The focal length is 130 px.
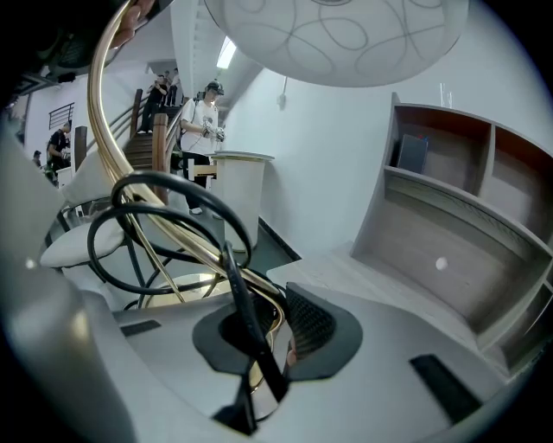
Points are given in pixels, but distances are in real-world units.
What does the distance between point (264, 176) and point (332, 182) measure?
0.842 m

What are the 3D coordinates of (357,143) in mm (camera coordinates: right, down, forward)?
(364, -361, 512)

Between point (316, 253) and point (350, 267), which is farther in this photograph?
point (316, 253)

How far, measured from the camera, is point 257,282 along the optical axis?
93mm

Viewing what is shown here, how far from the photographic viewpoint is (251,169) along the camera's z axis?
790 millimetres

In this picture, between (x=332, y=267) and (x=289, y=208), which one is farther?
(x=289, y=208)

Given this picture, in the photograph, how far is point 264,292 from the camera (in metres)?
0.092

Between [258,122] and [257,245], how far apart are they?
144.9cm

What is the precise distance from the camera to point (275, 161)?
3.753ft

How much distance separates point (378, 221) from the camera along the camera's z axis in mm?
461

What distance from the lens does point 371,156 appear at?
0.466 metres

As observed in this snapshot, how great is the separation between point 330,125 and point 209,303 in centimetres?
87.0

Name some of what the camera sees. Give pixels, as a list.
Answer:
- shade (337, 35)
- looped black cord (165, 208)

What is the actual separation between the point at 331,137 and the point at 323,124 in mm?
114

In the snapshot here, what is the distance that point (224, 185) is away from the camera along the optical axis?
0.877m

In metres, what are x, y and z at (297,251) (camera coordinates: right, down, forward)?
(0.137, 0.239, 0.981)

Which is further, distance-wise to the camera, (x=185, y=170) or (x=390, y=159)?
(x=185, y=170)

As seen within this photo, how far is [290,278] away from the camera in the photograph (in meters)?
0.325
